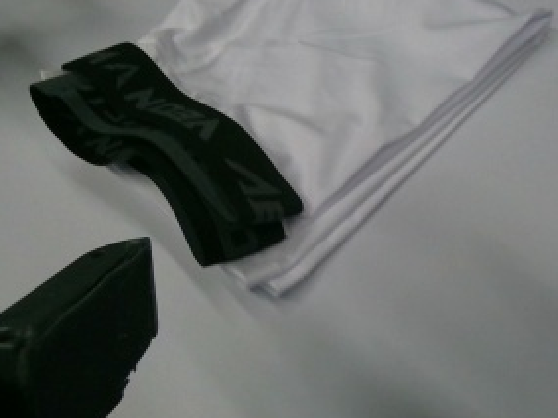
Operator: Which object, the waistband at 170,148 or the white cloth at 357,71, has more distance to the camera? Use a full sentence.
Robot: Comparing how far the waistband at 170,148 and the white cloth at 357,71 are from the camera, the farther is the white cloth.
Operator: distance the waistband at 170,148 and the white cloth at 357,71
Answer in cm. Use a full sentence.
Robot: The Euclidean distance from the waistband at 170,148 to the white cloth at 357,71 measures 11.5 centimetres.
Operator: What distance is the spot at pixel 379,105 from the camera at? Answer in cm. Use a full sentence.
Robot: The spot at pixel 379,105 lies at roughly 21.8 centimetres from the camera.
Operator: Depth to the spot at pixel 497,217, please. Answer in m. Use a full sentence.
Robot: Relative to the camera, the spot at pixel 497,217 sits at a depth of 0.163 metres.
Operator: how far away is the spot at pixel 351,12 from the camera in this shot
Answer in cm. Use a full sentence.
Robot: Looking through the camera, the spot at pixel 351,12 is about 27.0 centimetres away.
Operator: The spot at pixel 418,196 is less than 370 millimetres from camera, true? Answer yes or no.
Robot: Yes
